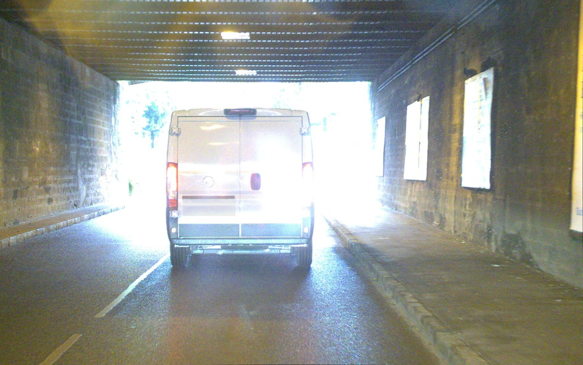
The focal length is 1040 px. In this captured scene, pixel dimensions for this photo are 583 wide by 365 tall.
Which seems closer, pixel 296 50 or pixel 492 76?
pixel 492 76

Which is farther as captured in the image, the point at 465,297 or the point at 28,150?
the point at 28,150

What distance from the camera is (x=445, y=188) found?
20788mm

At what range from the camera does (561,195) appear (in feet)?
39.6

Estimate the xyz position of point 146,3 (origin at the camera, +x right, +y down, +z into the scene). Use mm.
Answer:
(-2864, -3481, 20849)

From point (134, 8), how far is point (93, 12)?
193 centimetres

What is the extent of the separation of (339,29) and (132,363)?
16733 mm

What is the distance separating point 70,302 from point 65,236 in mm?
8905

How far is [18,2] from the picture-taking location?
20.8 metres

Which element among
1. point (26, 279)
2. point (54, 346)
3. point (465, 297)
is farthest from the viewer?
point (26, 279)

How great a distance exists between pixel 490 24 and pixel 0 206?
9645mm

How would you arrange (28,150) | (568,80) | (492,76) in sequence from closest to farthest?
(568,80) < (492,76) < (28,150)

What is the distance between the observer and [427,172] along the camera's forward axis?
23.3 metres

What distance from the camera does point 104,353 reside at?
8164mm

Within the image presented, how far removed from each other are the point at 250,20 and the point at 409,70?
6.24m

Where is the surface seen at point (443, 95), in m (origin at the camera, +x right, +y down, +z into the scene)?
(3.20, -1.72, 21.66)

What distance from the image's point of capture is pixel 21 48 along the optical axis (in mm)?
21675

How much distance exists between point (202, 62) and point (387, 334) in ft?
75.1

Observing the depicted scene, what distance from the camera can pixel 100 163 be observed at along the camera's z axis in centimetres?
3056

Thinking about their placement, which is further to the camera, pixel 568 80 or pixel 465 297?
pixel 568 80

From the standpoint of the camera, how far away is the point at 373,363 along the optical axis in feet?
25.6

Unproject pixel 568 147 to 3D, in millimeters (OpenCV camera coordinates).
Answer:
(3149, -352, 11733)

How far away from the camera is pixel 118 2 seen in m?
20.8
